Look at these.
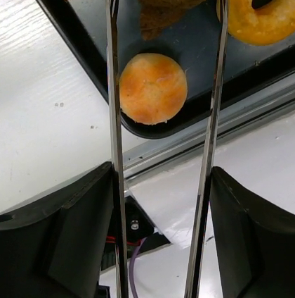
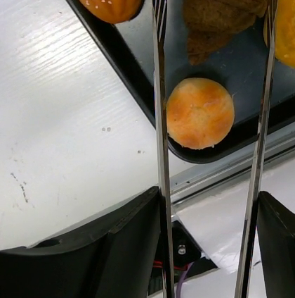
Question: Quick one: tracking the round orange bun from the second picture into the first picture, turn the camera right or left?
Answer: Left

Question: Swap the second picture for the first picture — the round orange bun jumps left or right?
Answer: Left

